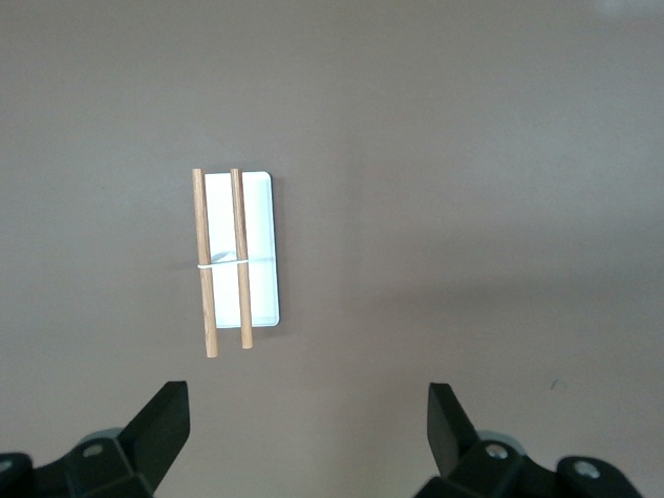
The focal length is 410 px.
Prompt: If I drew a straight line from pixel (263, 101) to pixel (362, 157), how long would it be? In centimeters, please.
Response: 17.3 centimeters

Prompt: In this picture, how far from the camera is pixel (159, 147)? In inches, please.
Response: 24.6 inches

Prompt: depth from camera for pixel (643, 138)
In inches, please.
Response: 24.8 inches

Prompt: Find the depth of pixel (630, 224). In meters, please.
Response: 0.641 meters

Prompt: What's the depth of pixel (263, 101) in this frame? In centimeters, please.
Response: 62.0 centimeters

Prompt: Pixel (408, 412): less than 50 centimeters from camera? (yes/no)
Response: no

